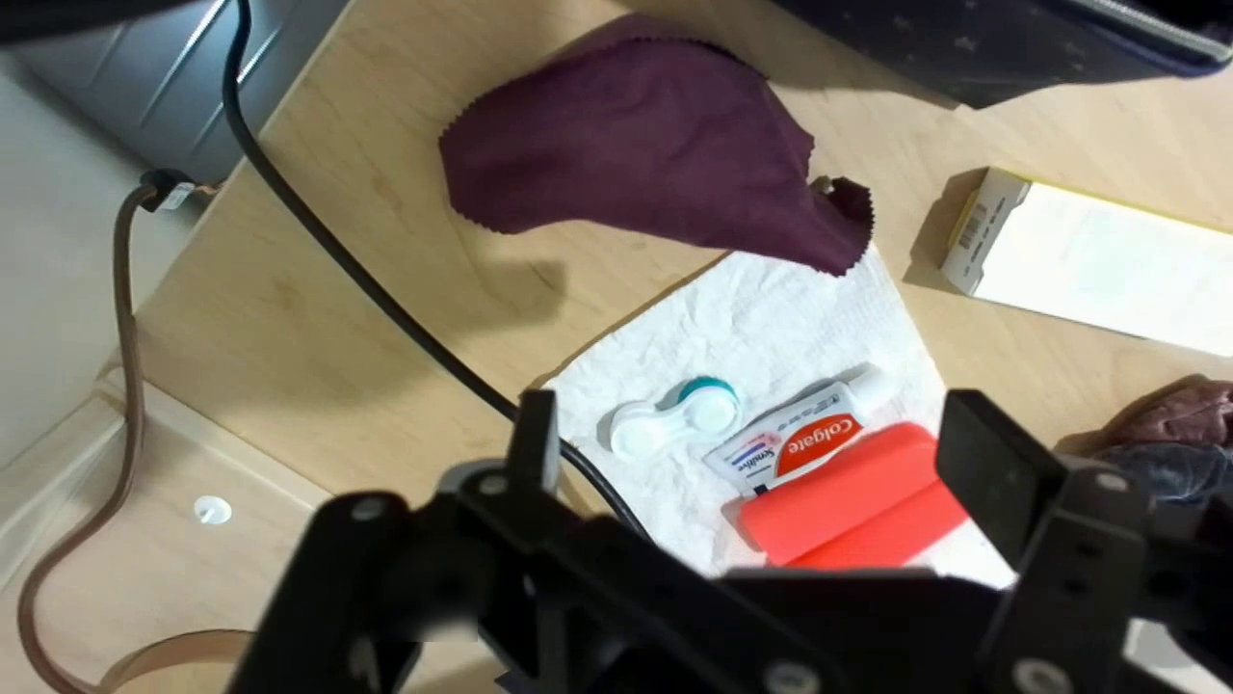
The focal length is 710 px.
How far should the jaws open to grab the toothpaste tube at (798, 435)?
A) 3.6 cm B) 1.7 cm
A

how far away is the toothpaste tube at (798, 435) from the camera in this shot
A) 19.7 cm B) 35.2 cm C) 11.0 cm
B

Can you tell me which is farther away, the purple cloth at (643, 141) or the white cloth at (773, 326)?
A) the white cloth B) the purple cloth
A

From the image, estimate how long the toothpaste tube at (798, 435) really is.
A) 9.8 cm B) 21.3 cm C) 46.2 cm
A

